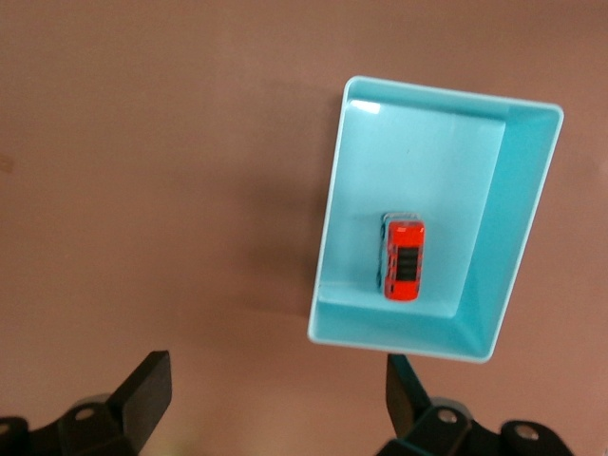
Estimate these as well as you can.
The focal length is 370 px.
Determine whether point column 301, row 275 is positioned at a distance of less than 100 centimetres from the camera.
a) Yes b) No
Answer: a
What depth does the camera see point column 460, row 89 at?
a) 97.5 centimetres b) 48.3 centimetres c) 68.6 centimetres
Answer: b
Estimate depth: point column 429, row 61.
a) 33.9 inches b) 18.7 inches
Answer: b
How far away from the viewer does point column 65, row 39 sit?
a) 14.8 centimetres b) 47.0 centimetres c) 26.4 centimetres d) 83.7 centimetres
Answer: b
